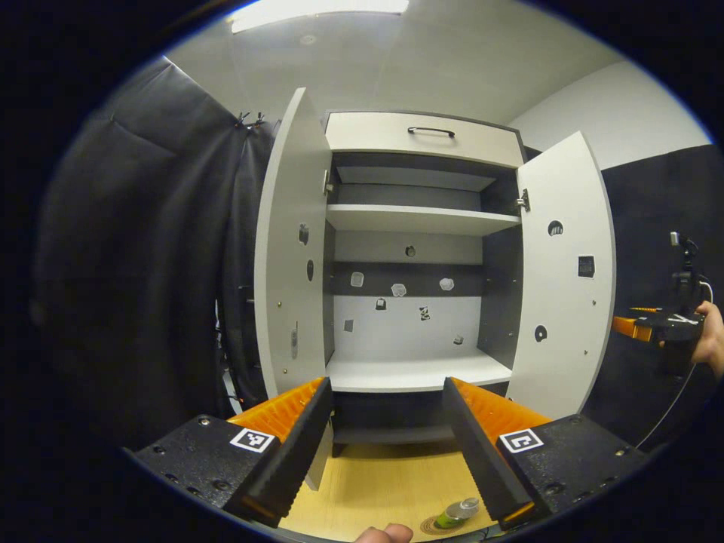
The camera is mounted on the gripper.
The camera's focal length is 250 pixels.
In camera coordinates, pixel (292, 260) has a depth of 303 millimeters.
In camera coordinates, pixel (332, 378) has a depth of 521 millimeters.
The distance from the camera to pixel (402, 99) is 1607 millimeters.
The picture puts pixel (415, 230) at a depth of 699 millimeters.
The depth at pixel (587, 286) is 259 millimeters.
